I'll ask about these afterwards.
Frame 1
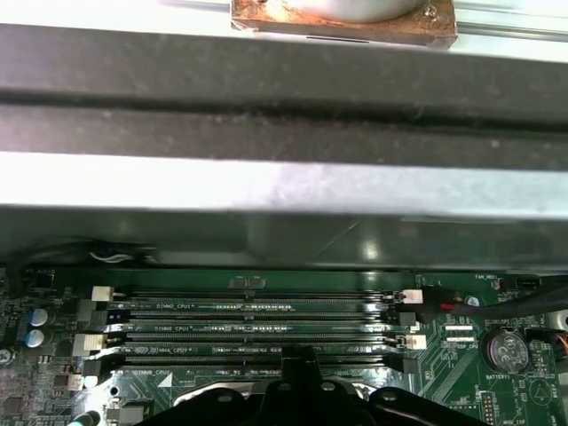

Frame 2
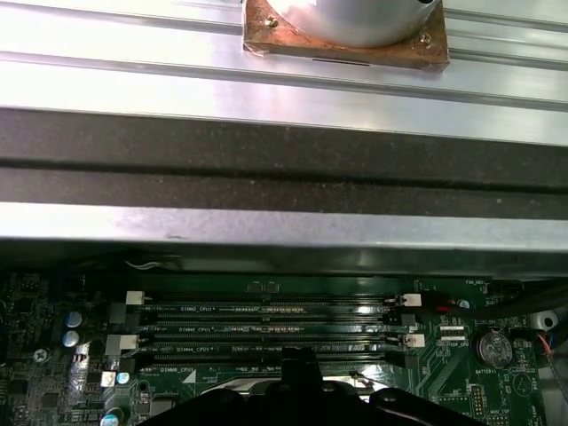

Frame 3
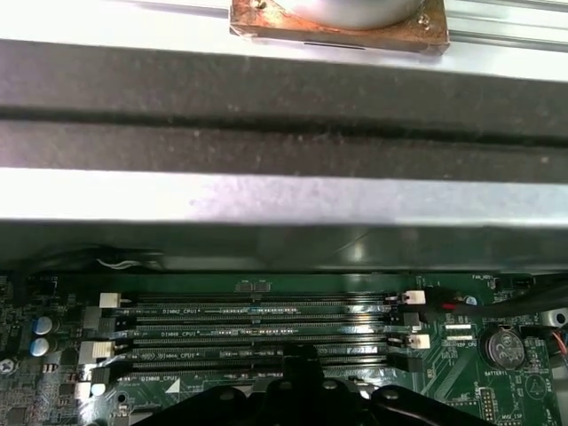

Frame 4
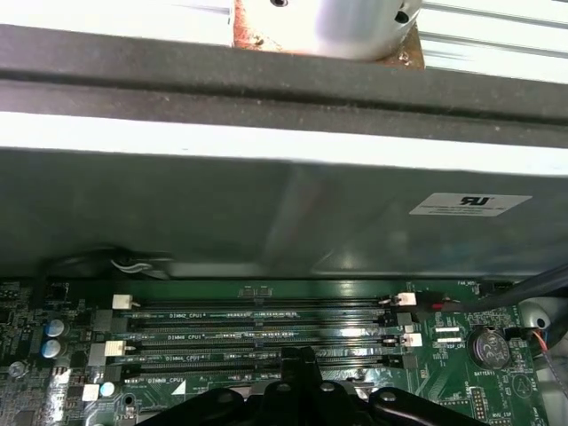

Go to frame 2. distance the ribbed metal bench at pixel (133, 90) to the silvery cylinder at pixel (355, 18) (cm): 16
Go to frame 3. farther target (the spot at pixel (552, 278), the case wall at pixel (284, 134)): spot at pixel (552, 278)
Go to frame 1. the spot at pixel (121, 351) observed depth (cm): 16
